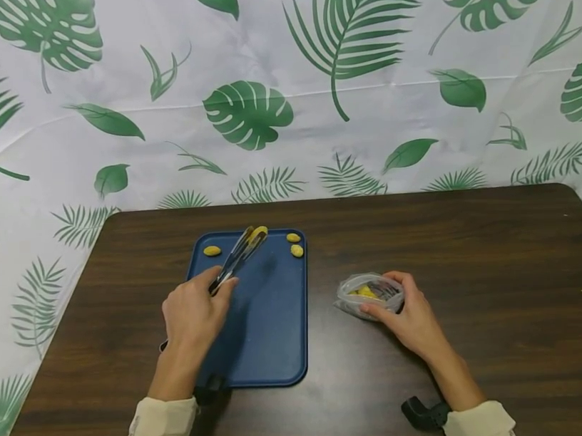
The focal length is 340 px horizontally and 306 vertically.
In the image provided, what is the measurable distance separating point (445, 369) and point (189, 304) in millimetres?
354

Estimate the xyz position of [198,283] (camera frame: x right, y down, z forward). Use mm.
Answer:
(-124, 97, 469)

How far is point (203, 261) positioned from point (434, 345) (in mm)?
436

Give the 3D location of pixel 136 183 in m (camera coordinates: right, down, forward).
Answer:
(-0.316, -0.079, 0.723)

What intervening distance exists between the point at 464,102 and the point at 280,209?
42.5 cm

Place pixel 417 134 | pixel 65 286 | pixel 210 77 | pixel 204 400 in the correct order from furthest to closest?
pixel 65 286
pixel 417 134
pixel 210 77
pixel 204 400

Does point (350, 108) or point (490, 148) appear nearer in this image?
point (350, 108)

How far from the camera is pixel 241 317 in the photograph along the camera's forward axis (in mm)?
591

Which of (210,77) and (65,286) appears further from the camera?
(65,286)

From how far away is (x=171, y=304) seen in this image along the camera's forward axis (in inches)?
18.26

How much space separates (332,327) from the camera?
0.56 m

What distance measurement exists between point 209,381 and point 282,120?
0.46 m

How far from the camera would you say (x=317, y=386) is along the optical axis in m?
0.51

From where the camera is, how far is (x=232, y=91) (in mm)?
550

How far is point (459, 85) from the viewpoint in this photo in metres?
0.53

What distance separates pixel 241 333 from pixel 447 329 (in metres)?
0.34

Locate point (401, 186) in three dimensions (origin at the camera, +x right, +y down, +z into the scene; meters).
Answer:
(0.240, -0.076, 0.722)

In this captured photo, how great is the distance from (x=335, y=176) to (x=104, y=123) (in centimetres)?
43.4

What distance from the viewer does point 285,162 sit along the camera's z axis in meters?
0.68

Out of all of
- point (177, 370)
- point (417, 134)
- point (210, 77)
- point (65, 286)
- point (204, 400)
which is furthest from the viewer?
point (65, 286)

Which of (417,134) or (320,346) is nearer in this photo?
(320,346)

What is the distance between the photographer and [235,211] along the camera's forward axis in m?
0.78

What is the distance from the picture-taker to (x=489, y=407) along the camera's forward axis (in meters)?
0.41
